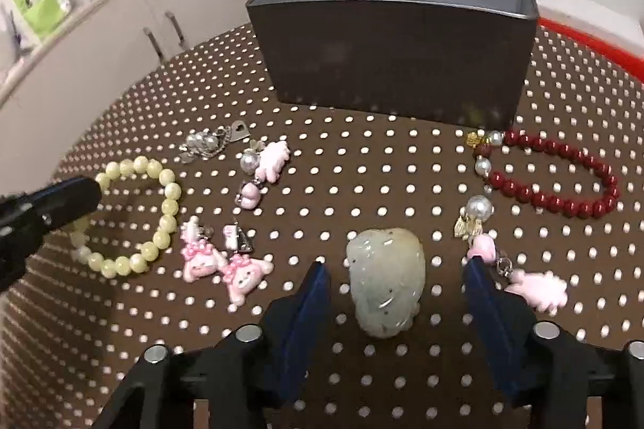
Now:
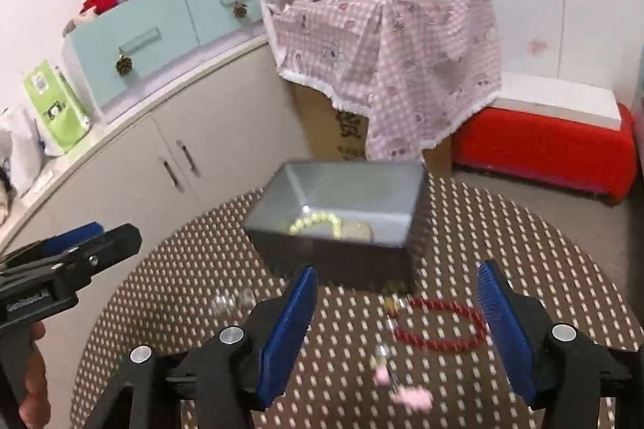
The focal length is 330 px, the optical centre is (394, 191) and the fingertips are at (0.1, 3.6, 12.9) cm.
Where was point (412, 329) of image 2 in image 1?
[514, 177]
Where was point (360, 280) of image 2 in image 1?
[424, 105]
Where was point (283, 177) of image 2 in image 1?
out of view
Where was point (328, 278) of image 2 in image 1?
[370, 103]
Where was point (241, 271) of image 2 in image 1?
[231, 103]
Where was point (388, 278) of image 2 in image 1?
[471, 103]
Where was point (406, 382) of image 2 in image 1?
[517, 256]
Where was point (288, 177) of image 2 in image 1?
out of view
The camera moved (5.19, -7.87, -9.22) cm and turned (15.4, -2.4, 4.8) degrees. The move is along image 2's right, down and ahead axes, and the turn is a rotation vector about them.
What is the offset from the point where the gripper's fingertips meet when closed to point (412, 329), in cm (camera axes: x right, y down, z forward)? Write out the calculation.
In image 1: (514, 177)
Lens distortion: small
With the camera's turn undone = (514, 177) rotated by (-15.4, 2.4, -4.8) degrees = (535, 256)
Parallax in x = 535 - 412 = 123 px
Pixels from centre = 535 - 394 = 141 px
Depth = (focal length * move right - pixels from centre * move ahead) / parallax = (330 * 5.19 - 141 * (-9.22)) / 123 = (1712.7 - (-1300.02)) / 123 = 3012.72 / 123 = 24.5 cm
Right of the camera ~ 1.5 cm
Down from the camera ~ 11.0 cm
From the fingertips = (right, down, depth) - fingertips = (1.5, 11.0, 24.5) - (0.1, 3.6, 12.9) = (1.4, 7.4, 11.6) cm
Between the fingers? no
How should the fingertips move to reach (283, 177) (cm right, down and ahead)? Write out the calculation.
In image 1: out of view, so can't triangulate
Estimated depth ~ 30.5 cm
Right of the camera ~ -10.7 cm
Down from the camera ~ -1.4 cm
From the fingertips = (right, down, depth) - fingertips = (-10.7, -1.4, 30.5) - (0.1, 3.6, 12.9) = (-10.8, -5.0, 17.6) cm
Between the fingers? no
